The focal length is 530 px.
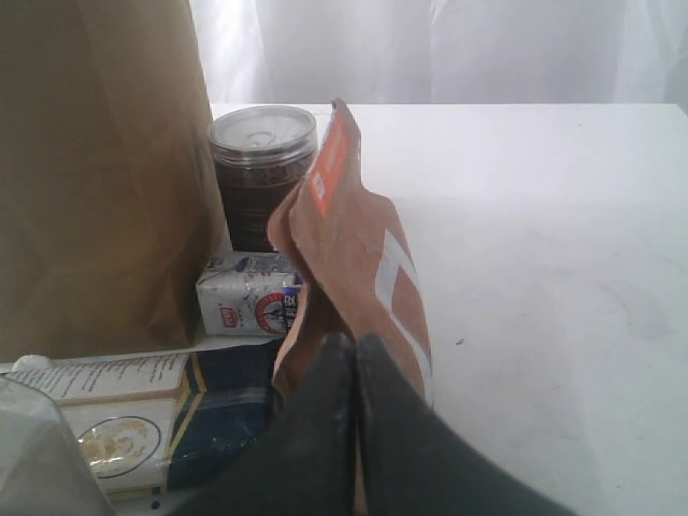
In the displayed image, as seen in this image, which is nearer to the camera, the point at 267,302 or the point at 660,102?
the point at 267,302

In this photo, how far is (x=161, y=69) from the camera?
0.32 metres

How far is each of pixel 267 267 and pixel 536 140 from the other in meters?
0.41

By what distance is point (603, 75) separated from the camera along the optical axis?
2.428 feet

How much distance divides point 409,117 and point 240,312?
1.469 ft

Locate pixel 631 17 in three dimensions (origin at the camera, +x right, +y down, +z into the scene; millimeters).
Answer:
(374, -283, 691)

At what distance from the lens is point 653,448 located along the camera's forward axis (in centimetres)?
28.7

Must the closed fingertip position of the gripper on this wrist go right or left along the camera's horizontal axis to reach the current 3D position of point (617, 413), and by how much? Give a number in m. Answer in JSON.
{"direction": "right", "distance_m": 0.156}

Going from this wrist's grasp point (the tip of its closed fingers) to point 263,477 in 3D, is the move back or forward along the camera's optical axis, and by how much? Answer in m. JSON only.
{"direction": "back", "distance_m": 0.053}

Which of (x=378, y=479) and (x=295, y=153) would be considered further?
(x=295, y=153)

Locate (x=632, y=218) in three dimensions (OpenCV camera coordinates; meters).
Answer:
(0.258, -0.016, 0.476)

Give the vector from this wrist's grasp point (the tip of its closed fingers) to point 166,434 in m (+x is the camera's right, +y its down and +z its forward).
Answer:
(-0.093, 0.070, 0.158)

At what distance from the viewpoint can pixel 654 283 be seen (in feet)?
1.32

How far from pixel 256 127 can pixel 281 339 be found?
14.8cm

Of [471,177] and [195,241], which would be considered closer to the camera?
[195,241]

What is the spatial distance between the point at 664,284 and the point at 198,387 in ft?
1.12

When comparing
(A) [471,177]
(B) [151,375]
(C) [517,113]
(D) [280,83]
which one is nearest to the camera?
(B) [151,375]

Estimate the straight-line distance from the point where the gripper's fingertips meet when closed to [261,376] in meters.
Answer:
0.20

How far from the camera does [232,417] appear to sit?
283mm

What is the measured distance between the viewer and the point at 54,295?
0.33 metres

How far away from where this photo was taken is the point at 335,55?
79.3 cm

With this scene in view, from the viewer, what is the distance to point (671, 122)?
0.65 m

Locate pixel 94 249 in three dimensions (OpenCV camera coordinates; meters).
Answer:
(-0.144, 0.008, 0.309)

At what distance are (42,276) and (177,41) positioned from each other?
170 mm

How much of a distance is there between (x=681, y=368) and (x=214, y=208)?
34.3 centimetres

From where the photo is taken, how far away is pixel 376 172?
1.910 feet

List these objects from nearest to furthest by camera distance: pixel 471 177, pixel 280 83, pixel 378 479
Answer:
1. pixel 378 479
2. pixel 471 177
3. pixel 280 83
